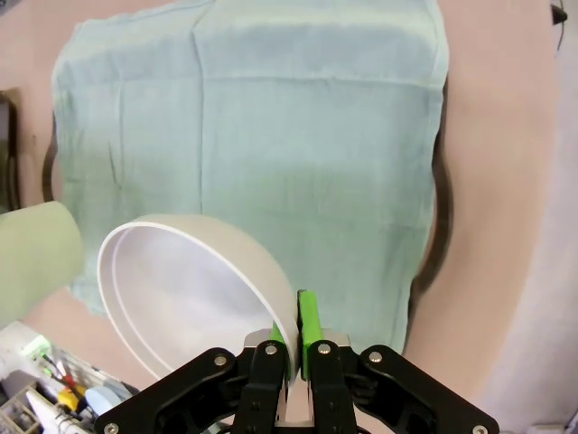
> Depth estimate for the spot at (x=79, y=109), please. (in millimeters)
293 mm
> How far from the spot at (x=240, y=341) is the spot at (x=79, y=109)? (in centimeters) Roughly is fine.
31 cm
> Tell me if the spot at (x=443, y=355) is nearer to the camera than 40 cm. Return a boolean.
True
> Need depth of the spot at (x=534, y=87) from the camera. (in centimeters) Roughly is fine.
20 cm
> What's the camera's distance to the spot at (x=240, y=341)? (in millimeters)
169 mm
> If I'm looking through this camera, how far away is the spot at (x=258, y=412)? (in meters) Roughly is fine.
0.08 m
